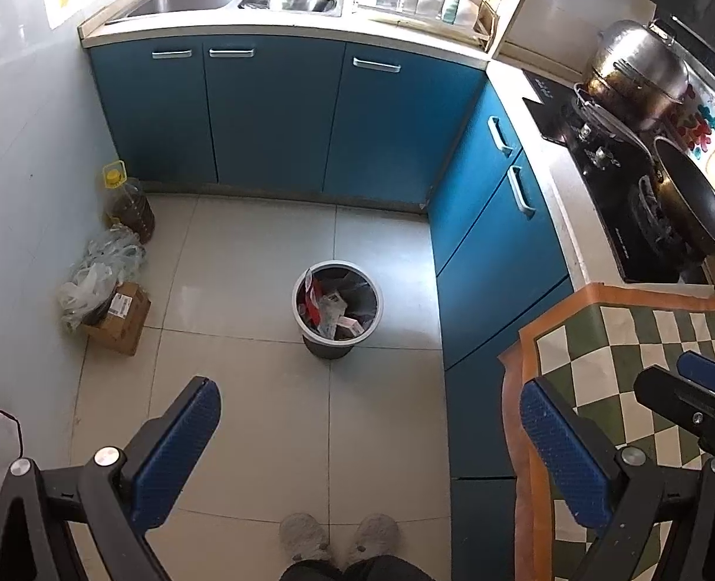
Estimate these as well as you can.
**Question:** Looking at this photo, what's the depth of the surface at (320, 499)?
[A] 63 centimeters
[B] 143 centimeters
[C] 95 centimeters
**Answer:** C

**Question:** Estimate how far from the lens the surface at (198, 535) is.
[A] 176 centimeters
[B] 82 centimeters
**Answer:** B

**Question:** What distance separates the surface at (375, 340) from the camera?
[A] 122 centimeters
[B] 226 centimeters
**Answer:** A

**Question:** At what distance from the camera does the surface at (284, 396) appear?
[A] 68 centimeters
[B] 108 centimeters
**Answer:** B

